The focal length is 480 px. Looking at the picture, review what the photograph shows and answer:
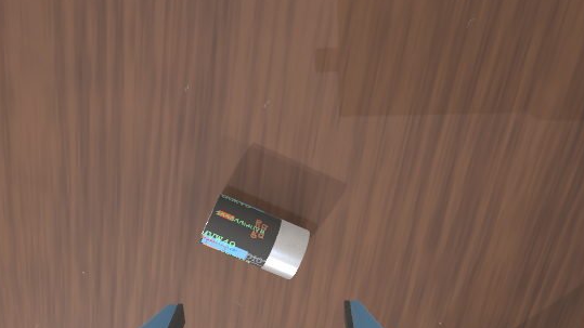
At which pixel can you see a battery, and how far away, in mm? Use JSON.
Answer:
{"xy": [255, 237], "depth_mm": 281}

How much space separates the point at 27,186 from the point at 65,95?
0.069 metres

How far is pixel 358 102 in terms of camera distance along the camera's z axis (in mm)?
284

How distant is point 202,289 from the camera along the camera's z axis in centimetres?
33.1

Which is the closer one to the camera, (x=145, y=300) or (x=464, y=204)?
(x=464, y=204)

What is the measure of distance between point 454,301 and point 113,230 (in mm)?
238

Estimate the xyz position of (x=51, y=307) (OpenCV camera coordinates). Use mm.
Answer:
(-172, 103, 341)

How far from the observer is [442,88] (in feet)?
0.916

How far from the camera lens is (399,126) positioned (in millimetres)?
288

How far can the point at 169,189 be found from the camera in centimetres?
30.7

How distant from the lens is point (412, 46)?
10.71 inches

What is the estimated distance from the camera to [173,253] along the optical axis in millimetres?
323

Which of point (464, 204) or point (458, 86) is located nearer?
point (458, 86)

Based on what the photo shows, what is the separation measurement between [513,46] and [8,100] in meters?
0.300

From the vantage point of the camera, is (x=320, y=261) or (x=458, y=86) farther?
(x=320, y=261)

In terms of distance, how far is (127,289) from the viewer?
333mm

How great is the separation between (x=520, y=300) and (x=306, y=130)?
0.627ft

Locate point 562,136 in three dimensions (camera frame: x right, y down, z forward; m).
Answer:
(0.164, -0.016, 0.286)
